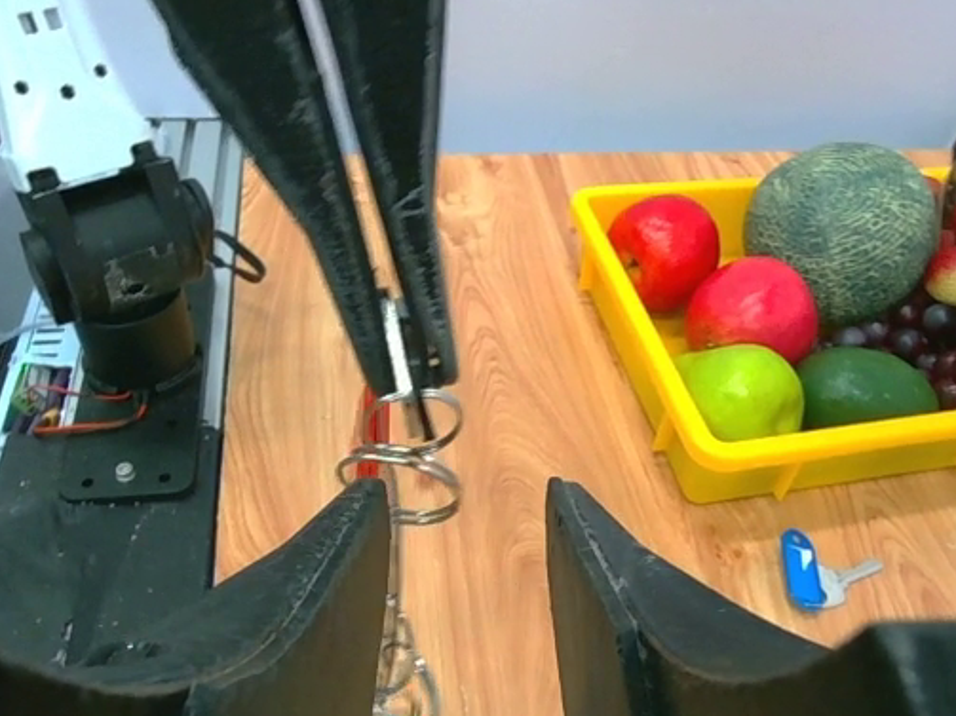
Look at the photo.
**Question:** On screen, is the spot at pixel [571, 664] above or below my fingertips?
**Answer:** In the picture, the spot at pixel [571, 664] is below the fingertips.

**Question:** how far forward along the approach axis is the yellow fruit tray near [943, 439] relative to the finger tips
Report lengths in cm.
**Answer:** Looks like 20.1 centimeters.

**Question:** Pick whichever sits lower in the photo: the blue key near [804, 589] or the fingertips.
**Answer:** The blue key near [804, 589] is lower in the photo.

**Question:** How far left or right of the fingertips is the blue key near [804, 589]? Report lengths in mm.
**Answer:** Should be 179 millimeters to the right.

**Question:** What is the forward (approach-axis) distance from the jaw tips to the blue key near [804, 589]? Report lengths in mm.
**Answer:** Looks like 118 millimeters.

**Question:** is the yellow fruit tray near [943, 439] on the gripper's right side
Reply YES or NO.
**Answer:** YES

